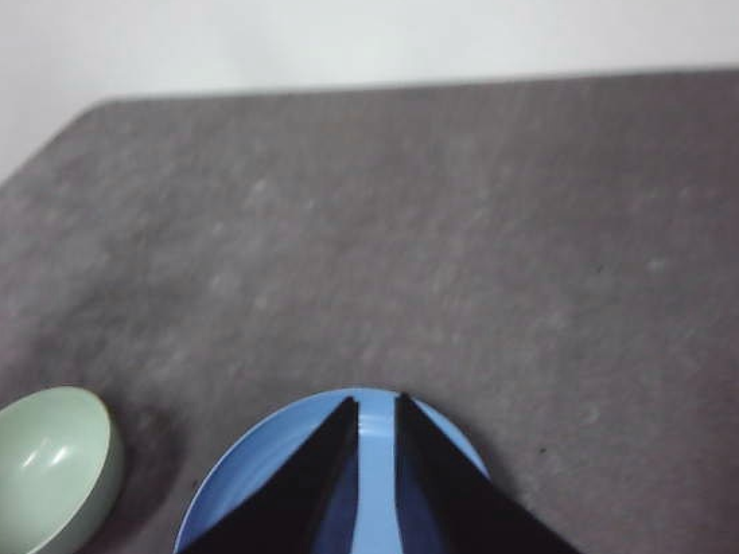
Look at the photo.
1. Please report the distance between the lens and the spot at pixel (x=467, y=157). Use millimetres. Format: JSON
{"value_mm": 617}
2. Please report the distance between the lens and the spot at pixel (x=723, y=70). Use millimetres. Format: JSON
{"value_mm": 603}
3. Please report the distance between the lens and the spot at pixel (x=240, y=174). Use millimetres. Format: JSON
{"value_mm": 710}
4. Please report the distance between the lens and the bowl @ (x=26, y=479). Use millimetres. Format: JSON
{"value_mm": 471}
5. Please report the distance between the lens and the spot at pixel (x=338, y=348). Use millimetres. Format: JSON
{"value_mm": 485}
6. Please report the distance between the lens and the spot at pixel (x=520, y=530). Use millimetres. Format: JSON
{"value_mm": 75}
